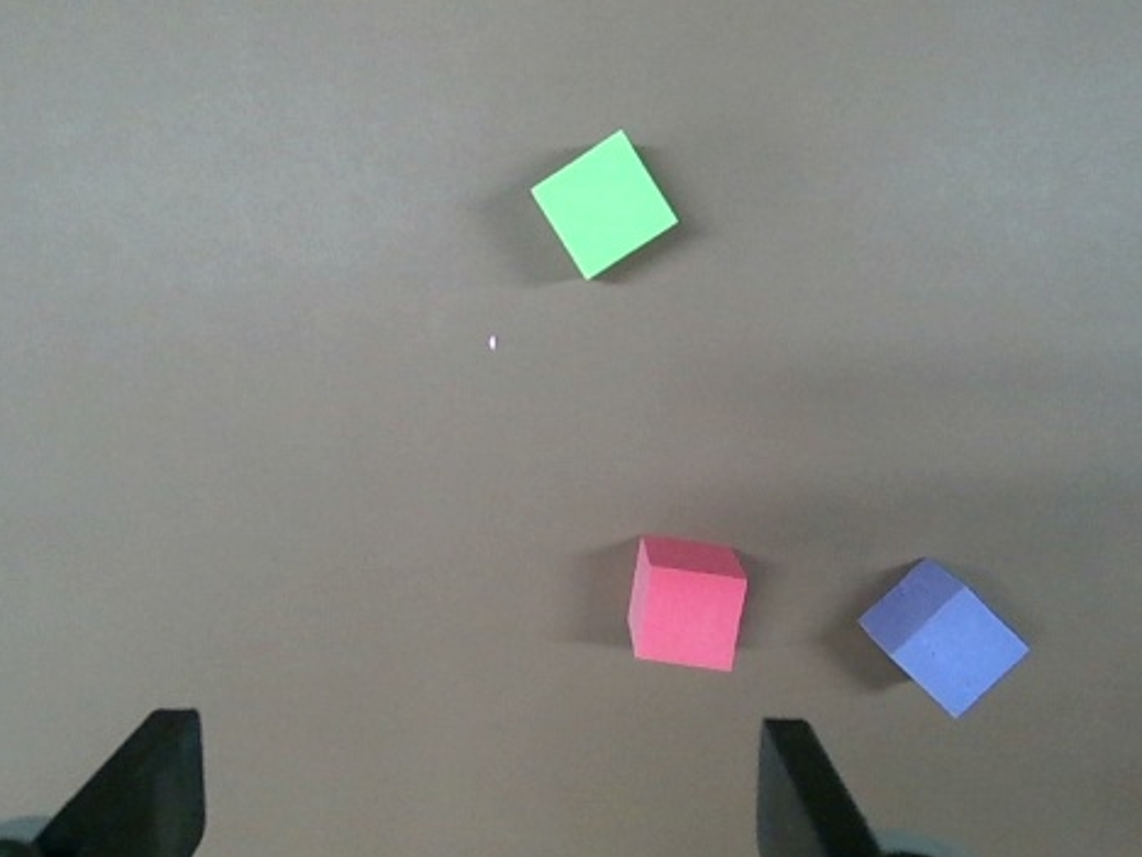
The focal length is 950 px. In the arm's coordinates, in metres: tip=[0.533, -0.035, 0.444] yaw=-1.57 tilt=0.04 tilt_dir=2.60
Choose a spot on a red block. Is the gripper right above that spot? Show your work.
Red block: at (686, 599)
Spot straight below the gripper: (540, 420)
Gap right in the picture ≈ 0.088 m
Gap up in the picture ≈ -0.102 m
Picture right, in the arm's axes = (cos(yaw), sin(yaw)) = (cos(-1.57), sin(-1.57)) = (0.001, -1.000)
Picture up, in the arm's axes = (-sin(yaw), cos(yaw)) = (1.000, 0.001)
Move = gap right × picture right + gap up × picture up = 0.088 × (0.001, -1.000) + (-0.102) × (1.000, 0.001) = (-0.102, -0.088) m
Goal = tip + move = (0.533, -0.035) + (-0.102, -0.088) = (0.431, -0.123) m
Distance to move = √((-0.102)² + (-0.088)²) = 0.135 m
Lined up (within 0.02 m)? 0.135 ≥ 0.02, so no
